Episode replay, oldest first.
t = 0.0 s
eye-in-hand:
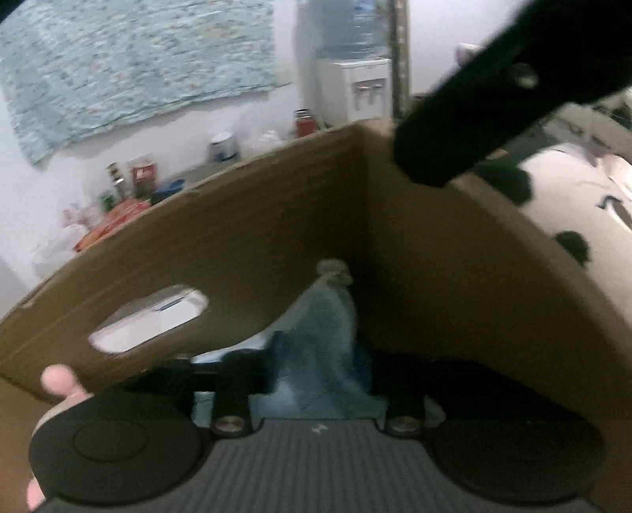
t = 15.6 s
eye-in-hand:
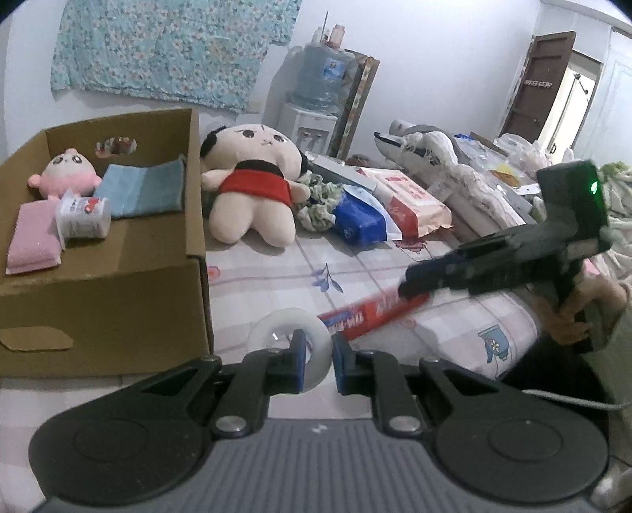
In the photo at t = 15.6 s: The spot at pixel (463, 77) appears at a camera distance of 1844 mm.
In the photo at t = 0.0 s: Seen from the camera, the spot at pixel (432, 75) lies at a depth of 1426 mm.
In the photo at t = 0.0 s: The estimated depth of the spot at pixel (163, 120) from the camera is 1094 mm.
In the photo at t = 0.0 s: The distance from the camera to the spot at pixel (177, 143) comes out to 1201 mm.
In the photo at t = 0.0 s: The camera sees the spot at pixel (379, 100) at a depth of 1289 mm.
